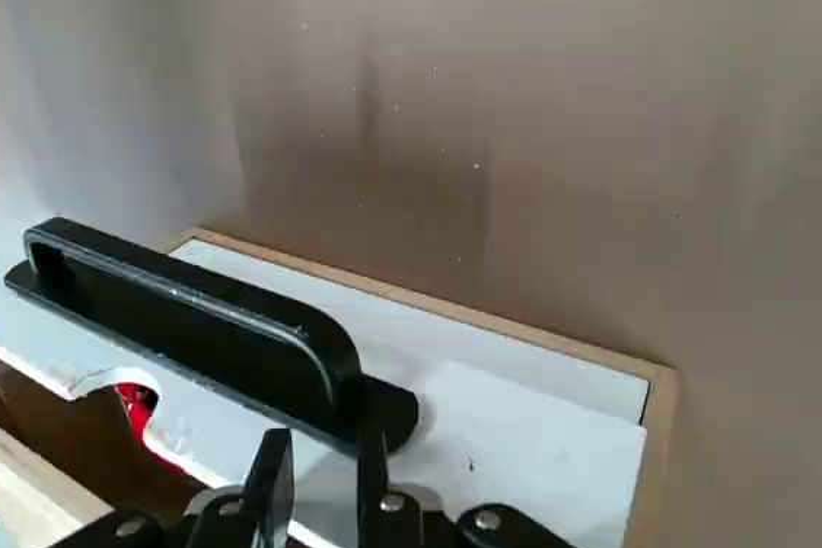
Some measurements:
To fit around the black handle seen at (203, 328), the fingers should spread 0.04 m.
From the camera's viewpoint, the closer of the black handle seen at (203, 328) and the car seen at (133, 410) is the black handle.
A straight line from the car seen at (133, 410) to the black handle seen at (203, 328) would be 0.07 m long.
